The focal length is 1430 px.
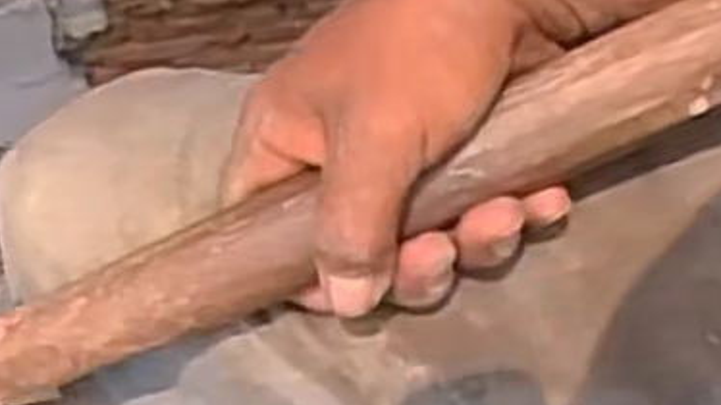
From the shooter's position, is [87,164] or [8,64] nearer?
[87,164]

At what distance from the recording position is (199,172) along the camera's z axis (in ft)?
1.541

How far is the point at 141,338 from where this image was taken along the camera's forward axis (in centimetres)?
43.8

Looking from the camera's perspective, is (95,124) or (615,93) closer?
(615,93)

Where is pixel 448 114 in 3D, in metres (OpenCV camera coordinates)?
(0.024, -0.024, 0.399)

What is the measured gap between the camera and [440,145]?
400 millimetres

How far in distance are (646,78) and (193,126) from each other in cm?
15.5

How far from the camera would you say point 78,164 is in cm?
48.0

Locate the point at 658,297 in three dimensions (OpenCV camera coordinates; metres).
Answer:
(0.090, 0.029, 0.442)

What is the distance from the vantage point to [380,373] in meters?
0.453

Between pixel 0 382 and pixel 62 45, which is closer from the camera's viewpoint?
pixel 0 382

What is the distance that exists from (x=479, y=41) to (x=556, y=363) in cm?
10.8

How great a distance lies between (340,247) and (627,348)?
100 millimetres

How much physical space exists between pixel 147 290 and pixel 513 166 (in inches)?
4.57

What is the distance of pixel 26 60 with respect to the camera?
1.958 m

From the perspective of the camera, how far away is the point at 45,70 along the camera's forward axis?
200.5cm

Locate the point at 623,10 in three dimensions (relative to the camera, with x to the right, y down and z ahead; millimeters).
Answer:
(76, -56, 427)

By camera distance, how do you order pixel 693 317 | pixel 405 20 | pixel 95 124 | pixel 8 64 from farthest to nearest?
pixel 8 64, pixel 95 124, pixel 693 317, pixel 405 20

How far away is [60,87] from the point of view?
6.779ft

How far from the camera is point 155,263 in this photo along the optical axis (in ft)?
1.436

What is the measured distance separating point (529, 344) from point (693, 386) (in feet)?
0.164

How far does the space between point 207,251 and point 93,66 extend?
5.353 feet

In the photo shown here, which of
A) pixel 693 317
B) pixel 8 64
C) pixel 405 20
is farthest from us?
pixel 8 64
